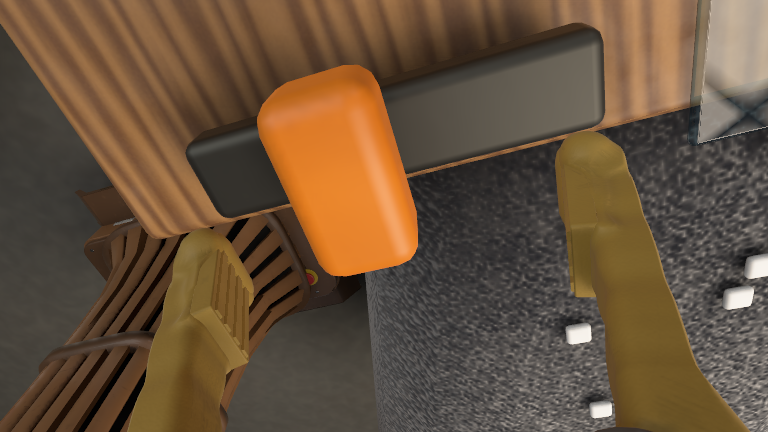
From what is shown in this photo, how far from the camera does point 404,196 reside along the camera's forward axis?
0.611 ft

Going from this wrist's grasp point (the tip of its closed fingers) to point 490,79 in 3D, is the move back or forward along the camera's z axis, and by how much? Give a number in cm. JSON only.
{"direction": "forward", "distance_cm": 6.7}

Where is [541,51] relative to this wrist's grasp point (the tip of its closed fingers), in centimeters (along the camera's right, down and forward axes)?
(7.1, -7.7, 6.1)

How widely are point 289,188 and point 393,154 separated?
0.04 m

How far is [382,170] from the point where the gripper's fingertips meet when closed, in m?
0.04

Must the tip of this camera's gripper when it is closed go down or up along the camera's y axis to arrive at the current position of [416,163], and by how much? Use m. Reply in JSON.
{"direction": "up", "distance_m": 0.029}

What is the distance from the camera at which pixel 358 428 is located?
162.3cm

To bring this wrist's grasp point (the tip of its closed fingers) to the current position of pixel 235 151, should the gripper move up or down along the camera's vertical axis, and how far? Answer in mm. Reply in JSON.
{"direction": "up", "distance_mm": 35}

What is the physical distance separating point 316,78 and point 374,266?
0.09m

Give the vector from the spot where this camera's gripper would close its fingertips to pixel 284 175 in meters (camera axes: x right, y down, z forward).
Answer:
(-0.042, -0.018, 0.037)

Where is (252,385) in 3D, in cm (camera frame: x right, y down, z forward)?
(-46.3, 59.7, 150.6)

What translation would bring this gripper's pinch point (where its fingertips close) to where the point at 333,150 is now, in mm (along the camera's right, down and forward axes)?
(-21, -27, 29)

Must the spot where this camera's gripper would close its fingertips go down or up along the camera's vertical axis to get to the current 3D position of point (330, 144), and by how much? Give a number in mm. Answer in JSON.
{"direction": "up", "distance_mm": 29}

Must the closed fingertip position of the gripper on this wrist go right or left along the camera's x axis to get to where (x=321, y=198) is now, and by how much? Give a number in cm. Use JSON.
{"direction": "left", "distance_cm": 2.8}

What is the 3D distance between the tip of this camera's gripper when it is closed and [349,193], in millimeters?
44

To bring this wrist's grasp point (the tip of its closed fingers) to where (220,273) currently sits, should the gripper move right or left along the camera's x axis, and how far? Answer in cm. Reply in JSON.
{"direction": "left", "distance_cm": 4.8}

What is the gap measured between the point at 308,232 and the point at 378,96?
2.59 inches

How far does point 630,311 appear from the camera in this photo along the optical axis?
71mm

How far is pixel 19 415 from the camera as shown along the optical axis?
0.56 metres

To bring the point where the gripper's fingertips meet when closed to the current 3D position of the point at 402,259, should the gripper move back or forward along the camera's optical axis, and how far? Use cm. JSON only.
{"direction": "forward", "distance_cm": 5.9}
